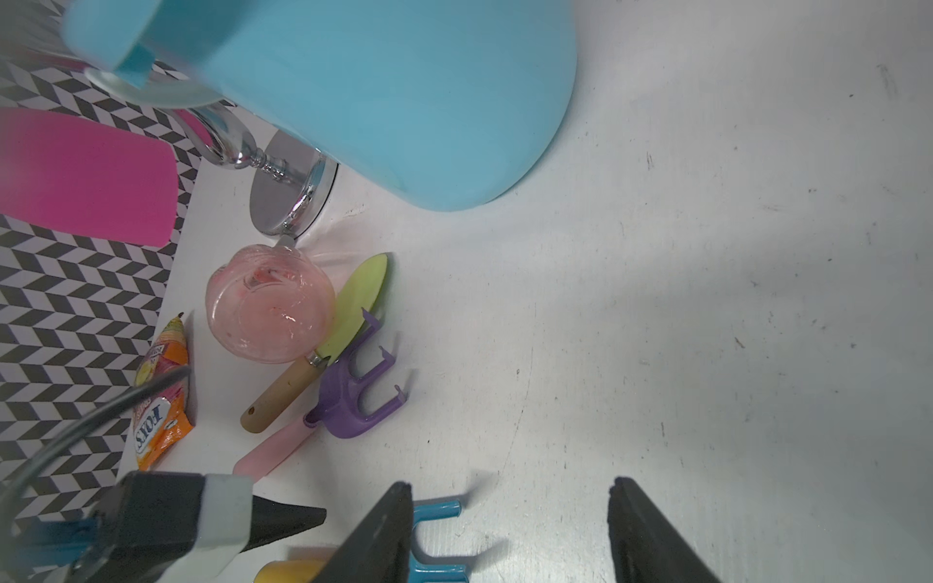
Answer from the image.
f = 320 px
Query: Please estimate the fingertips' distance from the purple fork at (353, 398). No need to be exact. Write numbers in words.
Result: Twenty centimetres.
